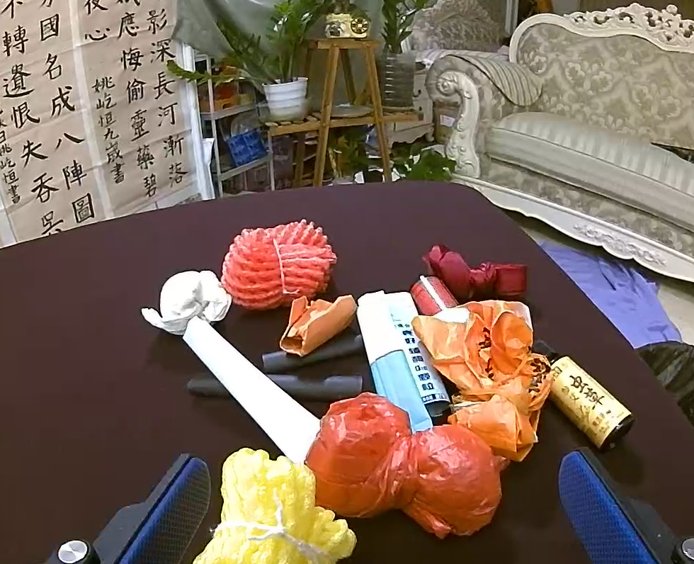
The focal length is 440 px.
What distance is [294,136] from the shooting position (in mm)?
1583

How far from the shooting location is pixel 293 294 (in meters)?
0.262

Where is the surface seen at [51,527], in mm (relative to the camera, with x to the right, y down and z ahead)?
(-146, 109, 147)

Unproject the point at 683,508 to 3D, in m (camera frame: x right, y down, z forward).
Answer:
(0.160, 0.103, 0.139)

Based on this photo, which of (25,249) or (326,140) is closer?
(25,249)

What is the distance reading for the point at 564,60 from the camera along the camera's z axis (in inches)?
70.15

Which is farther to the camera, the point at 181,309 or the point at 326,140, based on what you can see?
the point at 326,140

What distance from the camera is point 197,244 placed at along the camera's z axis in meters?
0.369

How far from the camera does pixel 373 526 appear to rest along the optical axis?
15.4cm

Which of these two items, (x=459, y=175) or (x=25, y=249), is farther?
(x=459, y=175)

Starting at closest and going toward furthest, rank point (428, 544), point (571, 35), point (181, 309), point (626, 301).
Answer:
point (428, 544)
point (181, 309)
point (626, 301)
point (571, 35)

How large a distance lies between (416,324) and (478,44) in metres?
3.819

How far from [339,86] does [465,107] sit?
0.530 metres

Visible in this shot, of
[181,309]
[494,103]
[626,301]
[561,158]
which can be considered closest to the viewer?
[181,309]

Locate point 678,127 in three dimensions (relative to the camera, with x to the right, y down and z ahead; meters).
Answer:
(1.491, -0.785, 1.492)

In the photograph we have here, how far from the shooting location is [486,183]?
66.98 inches

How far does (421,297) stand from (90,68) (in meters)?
1.109

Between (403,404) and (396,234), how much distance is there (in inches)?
7.83

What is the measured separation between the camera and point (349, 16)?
1.271 meters

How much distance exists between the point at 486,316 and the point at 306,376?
0.324 ft

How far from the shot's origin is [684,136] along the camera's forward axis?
1481 mm

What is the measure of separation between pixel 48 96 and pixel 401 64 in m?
1.139

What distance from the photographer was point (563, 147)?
1.422 m
